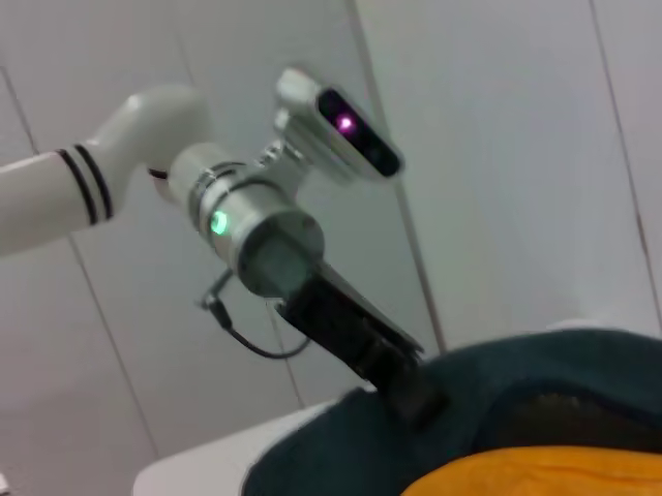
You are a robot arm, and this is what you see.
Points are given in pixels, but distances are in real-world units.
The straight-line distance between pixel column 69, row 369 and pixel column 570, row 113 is 1.21 metres.
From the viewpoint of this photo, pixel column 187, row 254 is 1.37 metres away.
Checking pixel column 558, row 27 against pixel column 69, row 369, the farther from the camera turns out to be pixel column 69, row 369.
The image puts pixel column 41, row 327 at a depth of 1.39 metres.
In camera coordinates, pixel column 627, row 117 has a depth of 0.59 metres.
